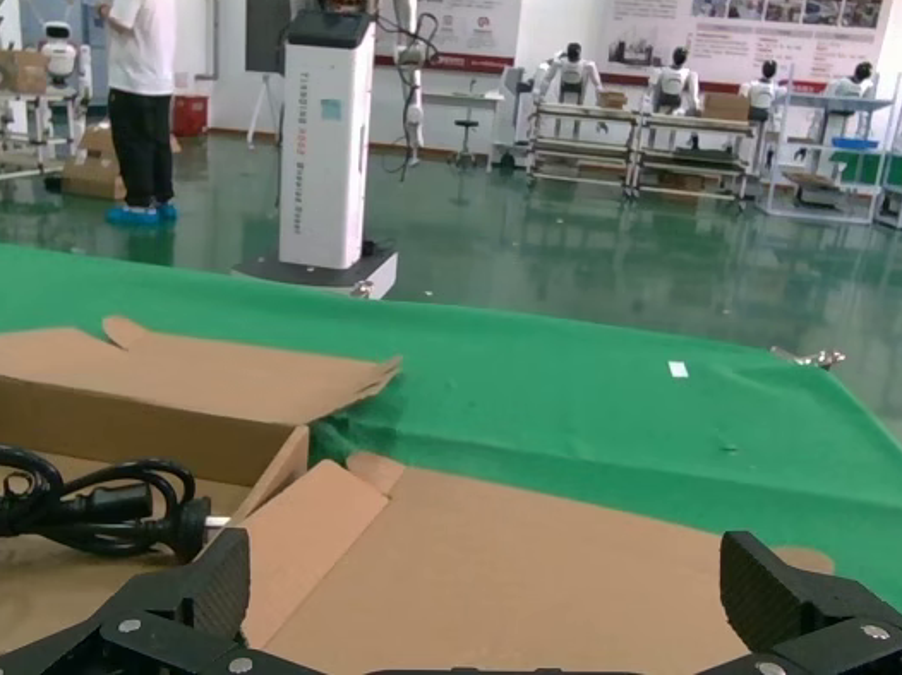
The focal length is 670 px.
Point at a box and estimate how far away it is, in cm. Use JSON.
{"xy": [722, 105], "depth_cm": 568.9}
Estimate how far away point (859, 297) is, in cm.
364.4
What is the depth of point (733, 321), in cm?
316.0
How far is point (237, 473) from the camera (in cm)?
45.7
